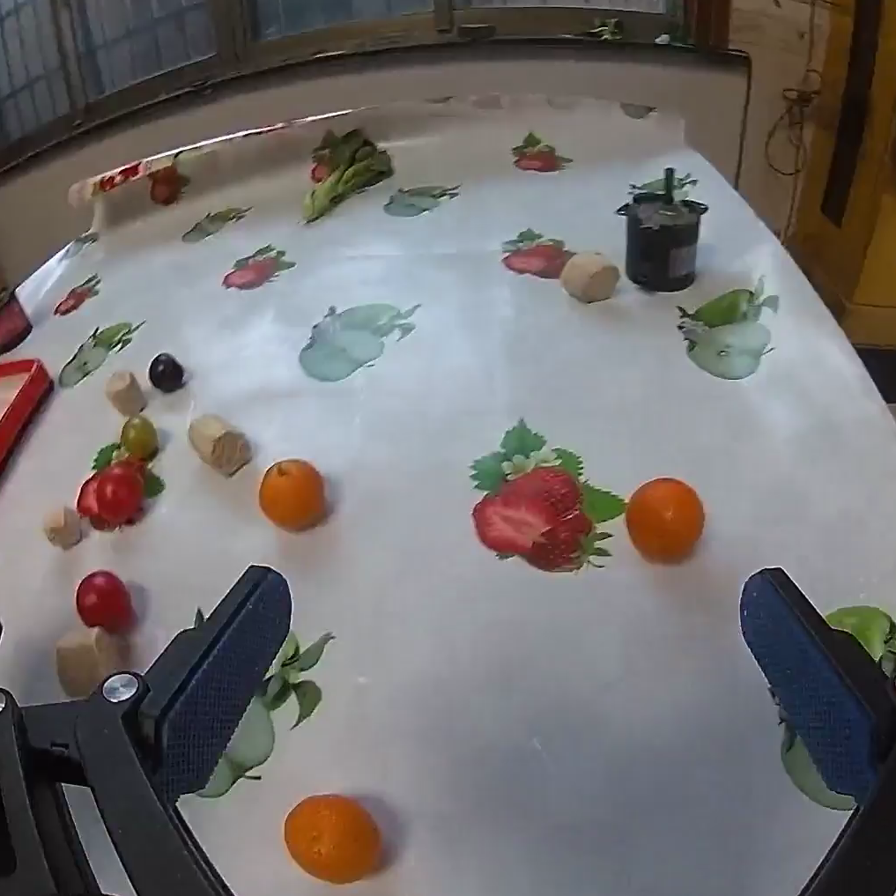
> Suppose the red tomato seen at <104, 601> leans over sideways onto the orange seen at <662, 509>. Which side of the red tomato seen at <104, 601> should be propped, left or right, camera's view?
right
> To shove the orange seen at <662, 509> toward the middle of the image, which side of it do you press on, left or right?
right
